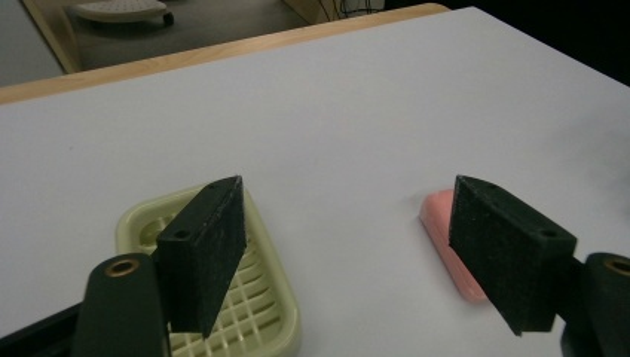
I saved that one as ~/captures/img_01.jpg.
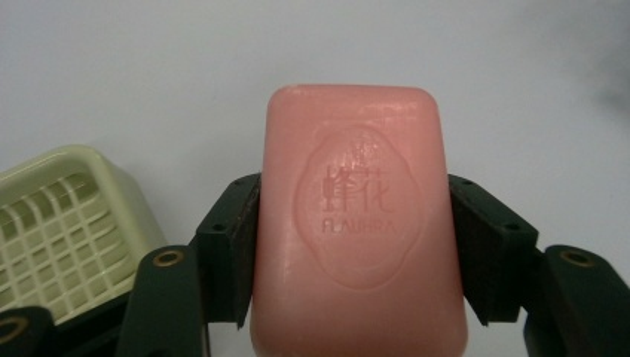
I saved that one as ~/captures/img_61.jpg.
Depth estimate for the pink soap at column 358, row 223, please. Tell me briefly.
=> 72 mm.
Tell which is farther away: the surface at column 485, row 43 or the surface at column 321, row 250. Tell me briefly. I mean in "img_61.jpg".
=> It would be the surface at column 485, row 43.
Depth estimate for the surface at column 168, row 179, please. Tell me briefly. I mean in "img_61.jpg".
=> It's roughly 189 mm from the lens.
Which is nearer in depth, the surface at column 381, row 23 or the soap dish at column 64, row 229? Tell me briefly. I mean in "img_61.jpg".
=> The soap dish at column 64, row 229, by the look of it.
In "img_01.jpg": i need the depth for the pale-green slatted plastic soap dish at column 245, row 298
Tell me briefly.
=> Depth: 191 mm.
